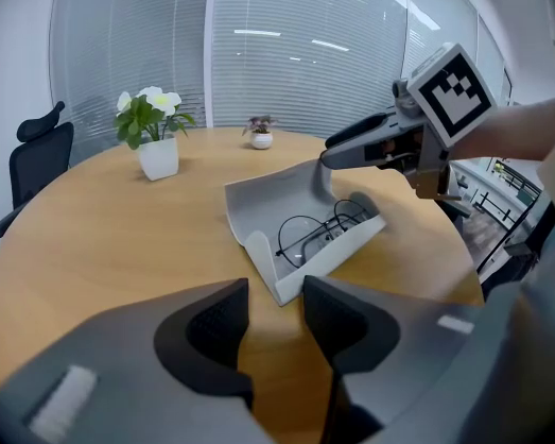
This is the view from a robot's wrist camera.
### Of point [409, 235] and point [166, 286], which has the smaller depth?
point [166, 286]

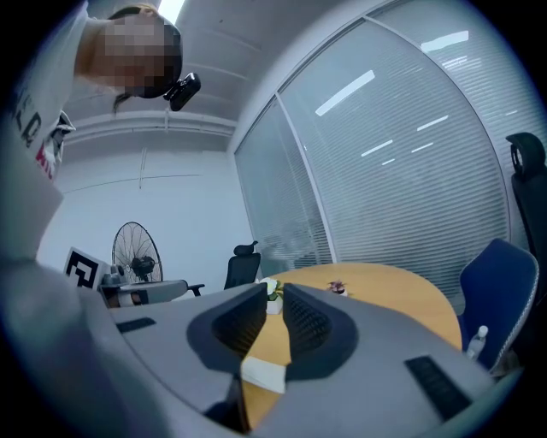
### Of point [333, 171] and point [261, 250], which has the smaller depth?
point [333, 171]

